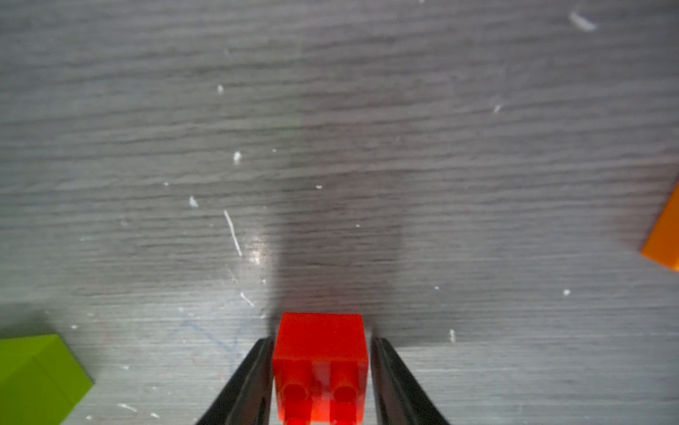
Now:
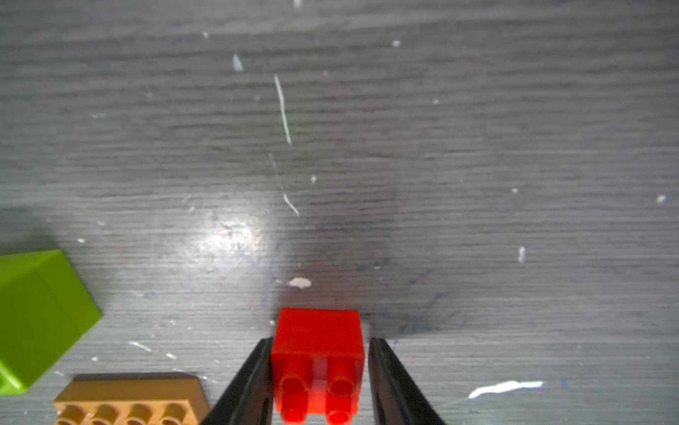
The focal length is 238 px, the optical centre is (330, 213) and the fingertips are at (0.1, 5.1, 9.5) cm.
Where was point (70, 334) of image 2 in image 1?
[65, 406]
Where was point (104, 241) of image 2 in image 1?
[93, 327]
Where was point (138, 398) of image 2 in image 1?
out of view
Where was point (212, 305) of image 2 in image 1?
[188, 375]
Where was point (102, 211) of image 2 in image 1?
[90, 305]
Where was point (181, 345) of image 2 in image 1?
[163, 406]
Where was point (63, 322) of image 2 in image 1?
[58, 398]
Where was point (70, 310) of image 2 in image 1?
[65, 387]
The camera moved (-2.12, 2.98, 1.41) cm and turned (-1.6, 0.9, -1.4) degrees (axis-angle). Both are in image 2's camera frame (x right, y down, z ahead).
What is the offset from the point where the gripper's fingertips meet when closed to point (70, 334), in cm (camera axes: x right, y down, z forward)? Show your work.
Match in image 1: (65, 406)
Lens distortion: small, but non-square pixels can throw off triangulation
Depth: about 8.6 cm
Right of the camera: about -9.4 cm
Down from the camera: about 4.1 cm
From the fingertips = (right, down, depth) - fingertips = (-9.4, 4.1, 8.6) - (0.1, 5.1, 9.5) = (-9.5, -1.0, -0.9) cm
Is that point where the fingertips would close? no
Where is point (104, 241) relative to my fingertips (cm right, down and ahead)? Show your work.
Match in image 1: (93, 327)
Lens distortion: small, but non-square pixels can throw off triangulation
Depth: about 8.3 cm
Right of the camera = (x - centre x) * depth / focal length = (104 - 330) * 8.3 / 238 = -7.9 cm
Down from the camera = (y - centre y) * depth / focal length = (241 - 213) * 8.3 / 238 = 1.0 cm
From the fingertips = (right, down, depth) - fingertips = (-7.9, 1.0, 8.3) - (0.1, 5.1, 9.5) = (-8.0, -4.1, -1.2) cm
Is that point where the fingertips would close? no
